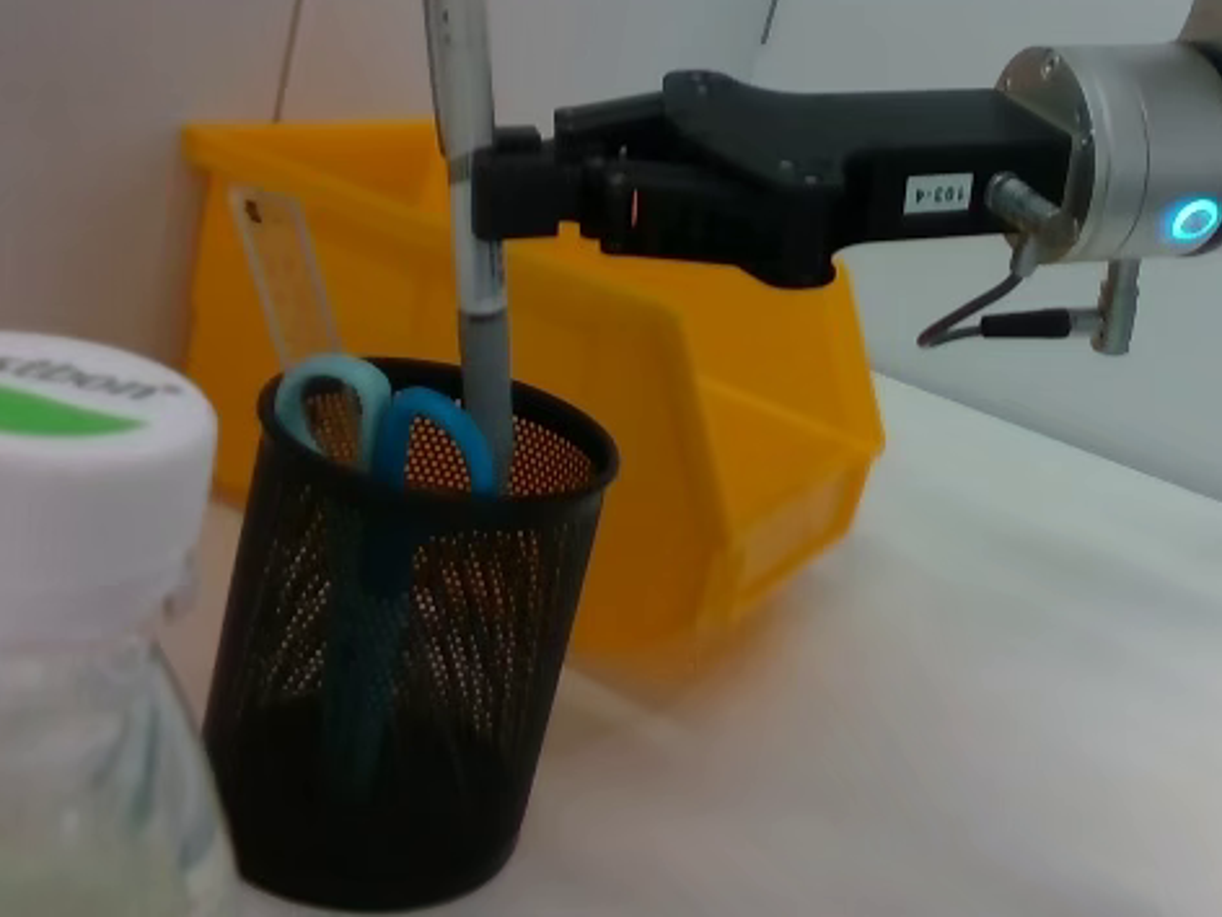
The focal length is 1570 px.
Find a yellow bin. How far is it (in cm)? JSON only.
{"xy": [728, 384], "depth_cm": 59.2}
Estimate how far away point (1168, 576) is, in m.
0.713
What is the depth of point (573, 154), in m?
0.354
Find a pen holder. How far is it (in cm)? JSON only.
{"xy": [399, 620], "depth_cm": 34.1}
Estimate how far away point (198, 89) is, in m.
0.508
